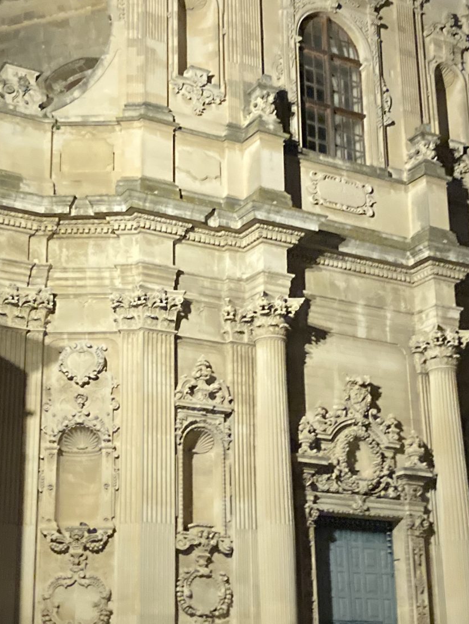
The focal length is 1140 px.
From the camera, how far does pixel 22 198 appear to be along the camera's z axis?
62.9 feet

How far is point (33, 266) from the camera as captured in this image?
757 inches

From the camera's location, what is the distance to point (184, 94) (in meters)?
21.2

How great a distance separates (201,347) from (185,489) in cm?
252

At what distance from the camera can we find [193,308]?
64.9 ft

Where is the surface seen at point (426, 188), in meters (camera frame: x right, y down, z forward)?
(3.74, -2.40, 22.49)

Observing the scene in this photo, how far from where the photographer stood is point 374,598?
66.1 ft

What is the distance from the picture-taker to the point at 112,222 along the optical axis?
1952 centimetres

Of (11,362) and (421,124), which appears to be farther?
(421,124)

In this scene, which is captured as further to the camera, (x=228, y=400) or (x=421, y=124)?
(x=421, y=124)

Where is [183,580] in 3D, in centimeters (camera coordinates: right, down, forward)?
(-82, 427, 1802)

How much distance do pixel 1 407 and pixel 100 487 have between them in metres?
2.05

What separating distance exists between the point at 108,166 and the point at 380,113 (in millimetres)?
6300

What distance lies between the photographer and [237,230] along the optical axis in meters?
20.1

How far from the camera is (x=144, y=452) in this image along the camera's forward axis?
59.5ft

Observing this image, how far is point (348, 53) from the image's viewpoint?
2398 centimetres

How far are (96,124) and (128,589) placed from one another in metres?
8.22

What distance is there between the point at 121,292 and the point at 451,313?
6478 mm

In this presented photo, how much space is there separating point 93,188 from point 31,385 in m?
3.79

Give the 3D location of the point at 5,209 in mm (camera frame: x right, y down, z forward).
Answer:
(-3832, -1717, 19130)
